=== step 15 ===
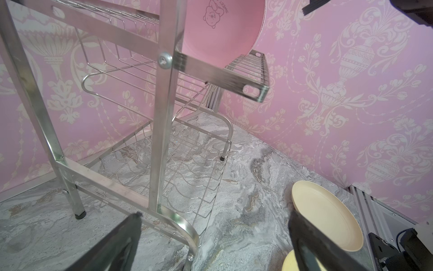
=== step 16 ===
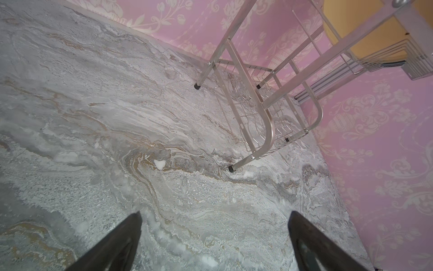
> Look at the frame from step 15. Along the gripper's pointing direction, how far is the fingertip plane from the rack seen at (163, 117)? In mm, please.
59 millimeters ahead.
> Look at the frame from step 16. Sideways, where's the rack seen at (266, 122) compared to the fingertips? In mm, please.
Should be 95 millimeters right.
